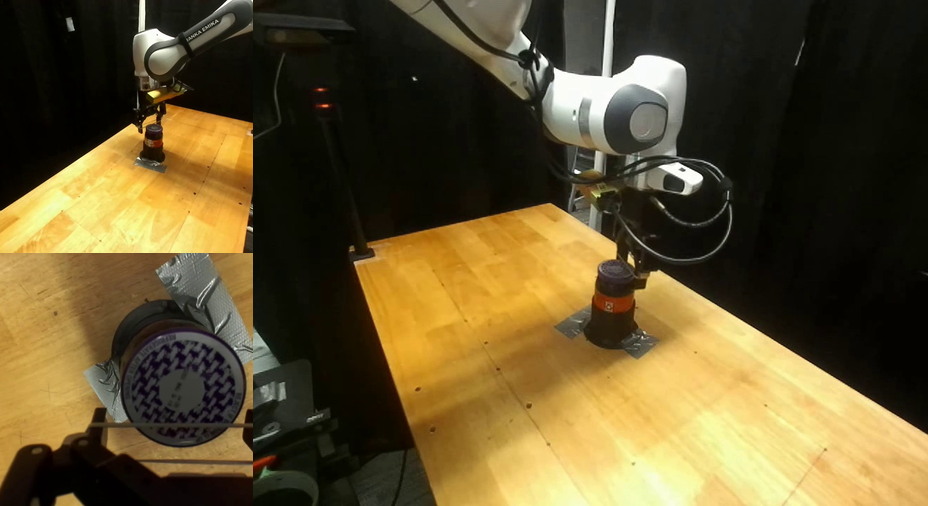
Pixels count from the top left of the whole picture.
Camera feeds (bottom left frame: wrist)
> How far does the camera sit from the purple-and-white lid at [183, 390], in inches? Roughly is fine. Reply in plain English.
From the lens, the purple-and-white lid at [183, 390] is about 5 in away.
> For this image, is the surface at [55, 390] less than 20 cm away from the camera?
nope
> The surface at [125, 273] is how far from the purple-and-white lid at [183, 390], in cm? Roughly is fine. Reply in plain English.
The 3D distance between the purple-and-white lid at [183, 390] and the surface at [125, 273] comes to 16 cm.
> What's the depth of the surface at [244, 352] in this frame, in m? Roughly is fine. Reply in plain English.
Measured from the camera, the surface at [244, 352] is 0.25 m away.
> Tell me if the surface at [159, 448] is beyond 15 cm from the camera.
yep
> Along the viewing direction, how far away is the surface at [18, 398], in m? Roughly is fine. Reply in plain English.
In camera coordinates, the surface at [18, 398] has a depth of 0.29 m.
